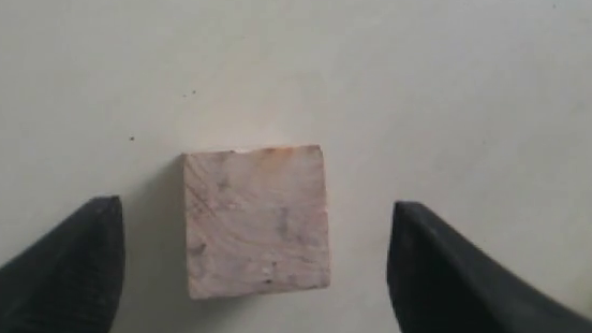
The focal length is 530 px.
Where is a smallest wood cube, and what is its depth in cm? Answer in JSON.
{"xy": [255, 204], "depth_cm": 14.3}
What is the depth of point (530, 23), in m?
0.21
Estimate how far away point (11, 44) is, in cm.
17.8
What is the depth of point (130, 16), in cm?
18.5
